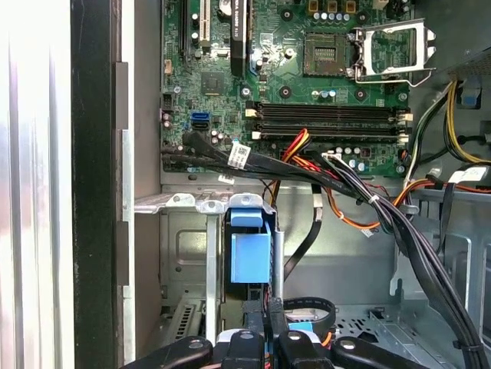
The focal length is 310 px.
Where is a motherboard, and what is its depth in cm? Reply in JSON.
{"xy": [256, 71], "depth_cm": 29.5}
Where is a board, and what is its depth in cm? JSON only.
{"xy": [202, 84], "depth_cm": 29.3}
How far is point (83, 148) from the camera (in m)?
0.140
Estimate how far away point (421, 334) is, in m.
0.280
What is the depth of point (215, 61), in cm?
29.3
